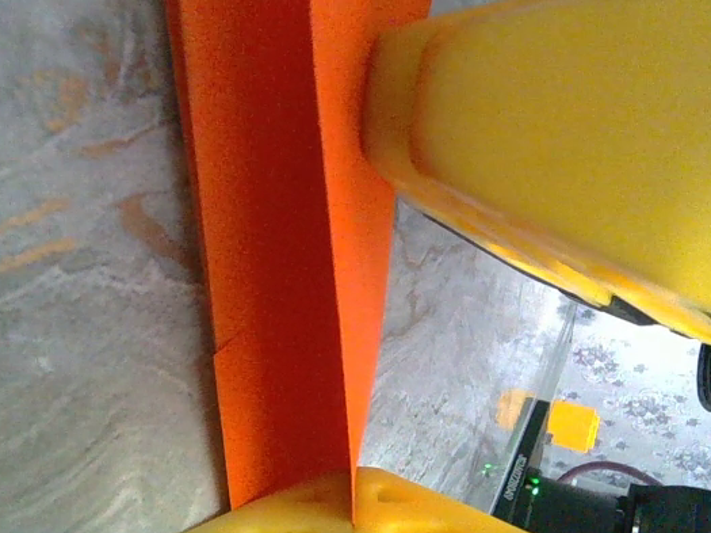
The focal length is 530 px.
finger-to-folded orange paper at [282, 244] gap:
5.1 cm.
